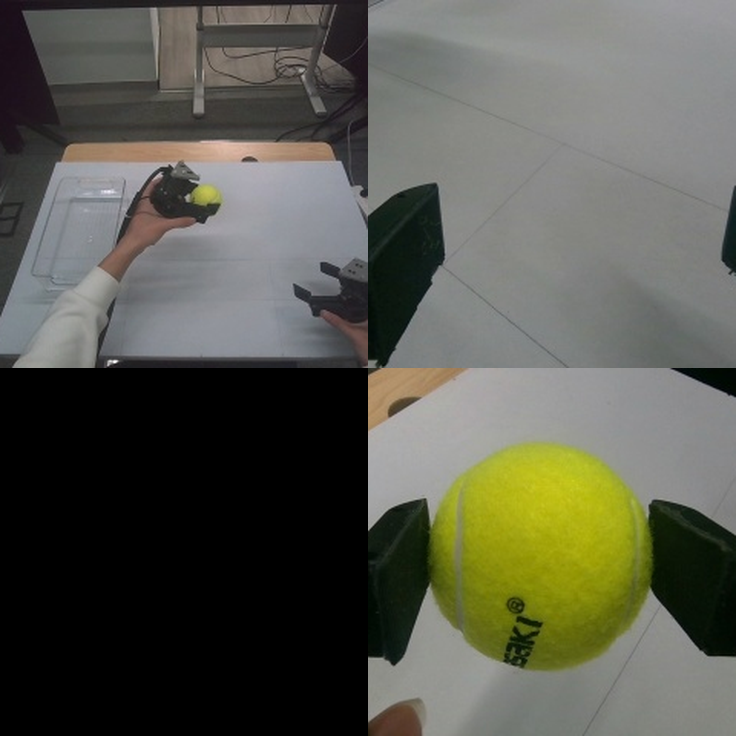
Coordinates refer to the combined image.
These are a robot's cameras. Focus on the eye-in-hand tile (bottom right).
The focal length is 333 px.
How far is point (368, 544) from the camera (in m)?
0.08
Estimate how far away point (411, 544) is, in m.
0.09
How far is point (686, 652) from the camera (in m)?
0.23
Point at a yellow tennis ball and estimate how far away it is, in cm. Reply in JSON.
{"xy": [540, 554], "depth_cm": 8.4}
